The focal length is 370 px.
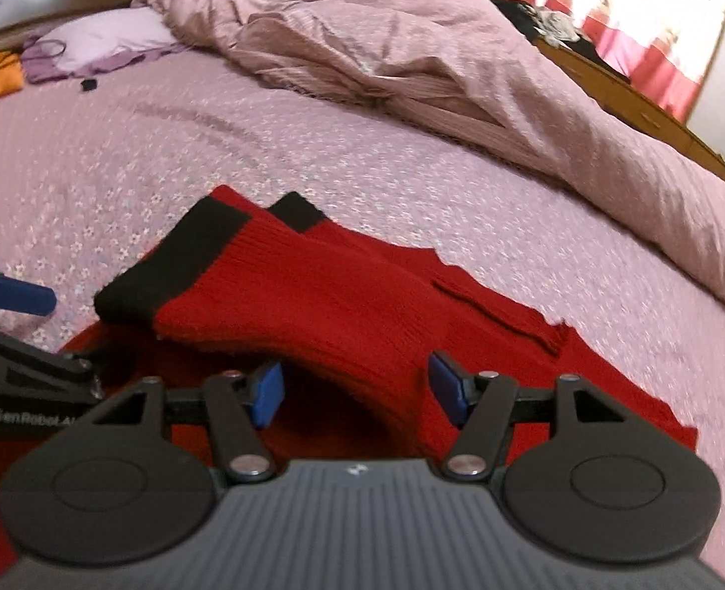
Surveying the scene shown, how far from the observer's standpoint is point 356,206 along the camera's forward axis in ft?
1.177

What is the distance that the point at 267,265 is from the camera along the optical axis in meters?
0.194

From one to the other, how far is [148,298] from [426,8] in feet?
3.292

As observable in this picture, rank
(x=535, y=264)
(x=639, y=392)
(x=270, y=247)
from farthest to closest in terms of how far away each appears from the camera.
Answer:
(x=535, y=264), (x=639, y=392), (x=270, y=247)

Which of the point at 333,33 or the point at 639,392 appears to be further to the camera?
the point at 333,33

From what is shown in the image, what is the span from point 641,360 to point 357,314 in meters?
0.326

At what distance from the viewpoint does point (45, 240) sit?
213 millimetres

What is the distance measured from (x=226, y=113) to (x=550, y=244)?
460 mm

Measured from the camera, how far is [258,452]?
0.204 ft

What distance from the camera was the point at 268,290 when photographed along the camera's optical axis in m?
0.182

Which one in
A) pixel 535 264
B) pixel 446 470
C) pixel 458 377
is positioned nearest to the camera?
pixel 446 470

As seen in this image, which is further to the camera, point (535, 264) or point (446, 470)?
point (535, 264)

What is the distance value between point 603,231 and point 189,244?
0.561 metres

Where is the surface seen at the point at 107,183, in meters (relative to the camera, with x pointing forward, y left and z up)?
(0.278, 0.241, 0.101)

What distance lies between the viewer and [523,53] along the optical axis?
36.10 inches

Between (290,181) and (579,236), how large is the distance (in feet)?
1.273

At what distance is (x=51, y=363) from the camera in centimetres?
10.3

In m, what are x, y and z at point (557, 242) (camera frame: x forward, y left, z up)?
(0.419, -0.246, 0.063)

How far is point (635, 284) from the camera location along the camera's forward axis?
40.7 centimetres

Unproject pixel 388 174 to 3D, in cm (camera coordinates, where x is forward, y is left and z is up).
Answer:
(42.6, -3.1, 14.3)

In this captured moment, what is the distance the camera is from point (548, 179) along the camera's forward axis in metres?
0.554

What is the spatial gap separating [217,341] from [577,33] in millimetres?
2670

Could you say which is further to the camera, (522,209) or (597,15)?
(597,15)
